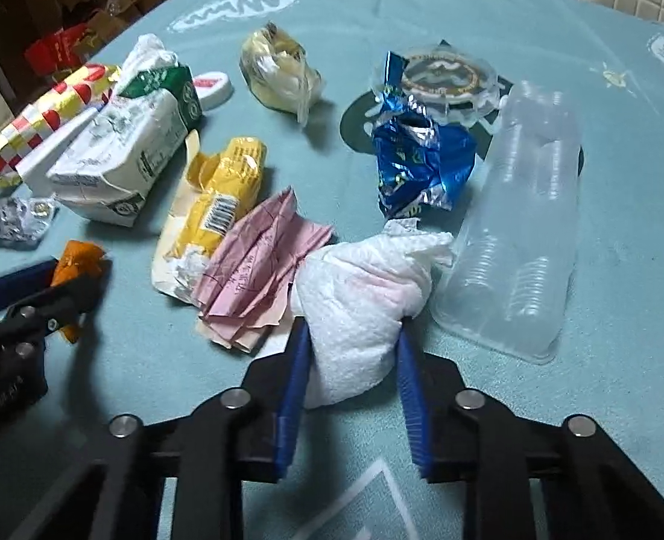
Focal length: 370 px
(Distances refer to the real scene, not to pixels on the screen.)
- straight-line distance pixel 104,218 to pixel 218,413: 149 mm
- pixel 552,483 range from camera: 62 mm
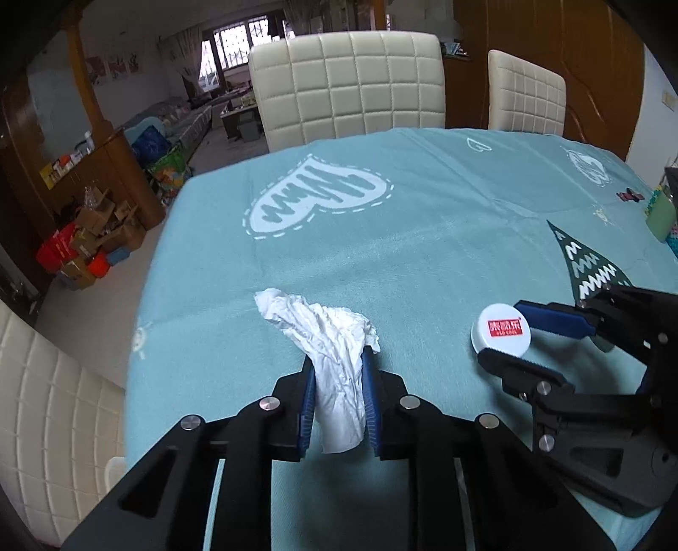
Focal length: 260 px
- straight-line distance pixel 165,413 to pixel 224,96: 5249 mm
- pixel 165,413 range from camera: 144 mm
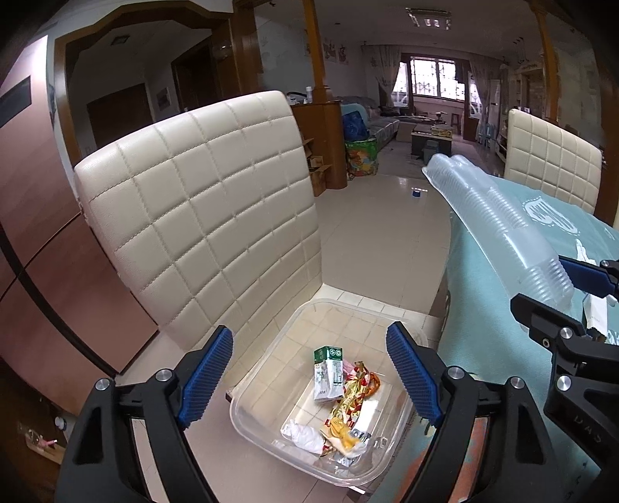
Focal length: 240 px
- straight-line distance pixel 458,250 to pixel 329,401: 331 mm
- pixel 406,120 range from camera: 3860 mm
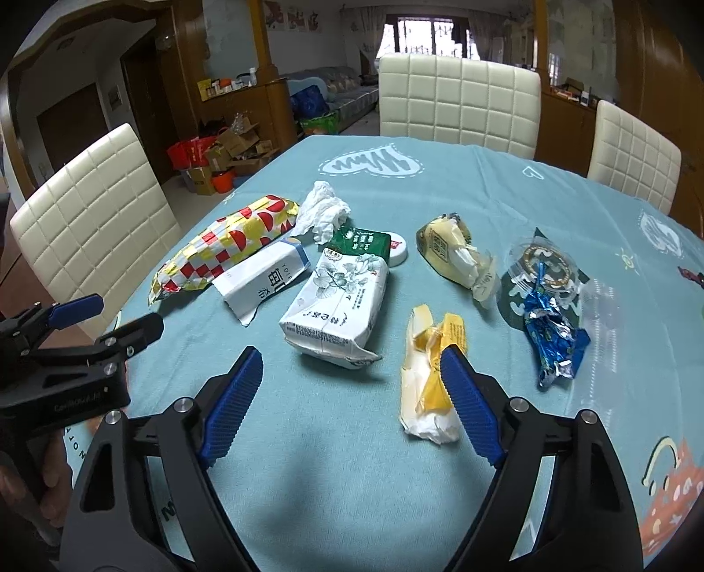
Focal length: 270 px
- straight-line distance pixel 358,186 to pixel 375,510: 358 mm
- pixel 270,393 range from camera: 172 mm
